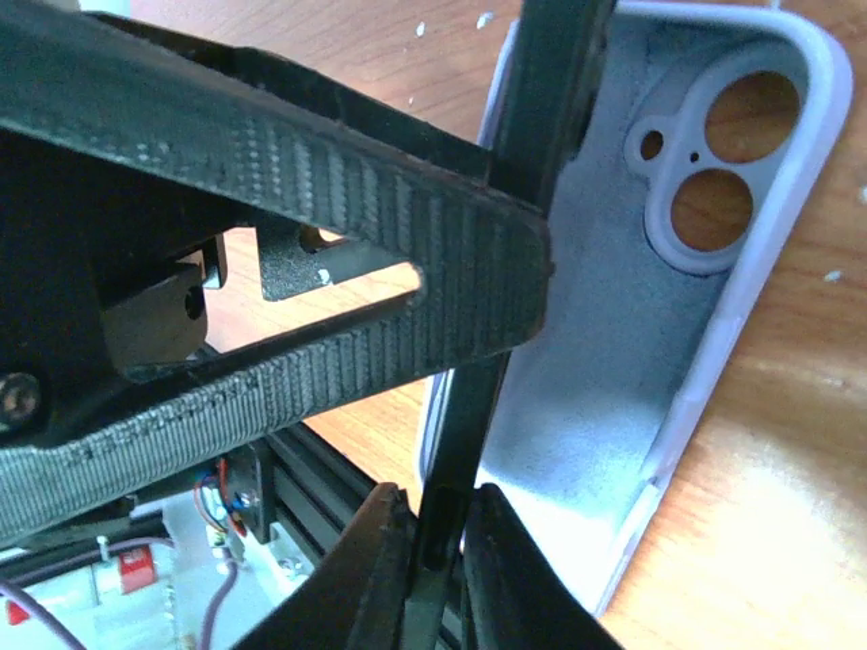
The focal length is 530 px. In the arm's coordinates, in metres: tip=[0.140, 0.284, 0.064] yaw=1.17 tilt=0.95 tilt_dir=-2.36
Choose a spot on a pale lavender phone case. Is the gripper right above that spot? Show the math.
Pale lavender phone case: pixel (617, 325)
Where the gripper would land: (620, 433)
Gap right in the picture ≈ -0.002 m
Gap up in the picture ≈ 0.026 m
Picture right, in the arm's axes = (cos(yaw), sin(yaw)) = (cos(1.17), sin(1.17)) = (0.390, 0.921)
Picture up, in the arm's axes = (-sin(yaw), cos(yaw)) = (-0.921, 0.390)
Move = gap right × picture right + gap up × picture up = -0.002 × (0.390, 0.921) + 0.026 × (-0.921, 0.390) = (-0.025, 0.008) m
Goal = tip + move = (0.140, 0.284) + (-0.025, 0.008) = (0.115, 0.292) m
Length of the move = √((-0.025)² + 0.008²) = 0.026 m
Lined up (within 0.02 m)? 0.026 ≥ 0.02, so no
